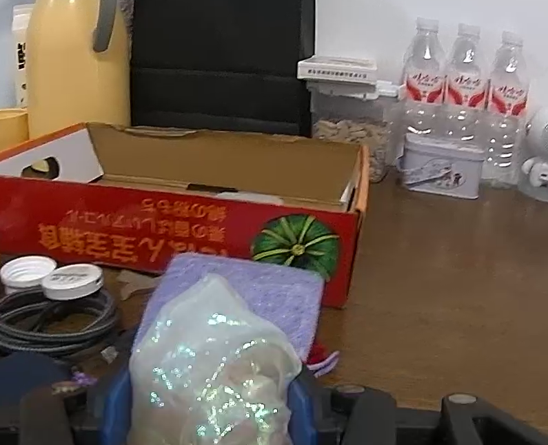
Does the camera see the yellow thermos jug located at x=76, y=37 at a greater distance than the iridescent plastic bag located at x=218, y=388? yes
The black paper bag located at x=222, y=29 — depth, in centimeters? roughly 66.6 cm
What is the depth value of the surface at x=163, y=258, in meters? roughly 0.358 m
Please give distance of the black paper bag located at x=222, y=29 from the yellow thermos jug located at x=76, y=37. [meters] roughly 0.201 m
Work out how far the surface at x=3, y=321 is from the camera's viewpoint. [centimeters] roughly 26.1 cm
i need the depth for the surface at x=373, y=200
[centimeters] roughly 58.8 cm
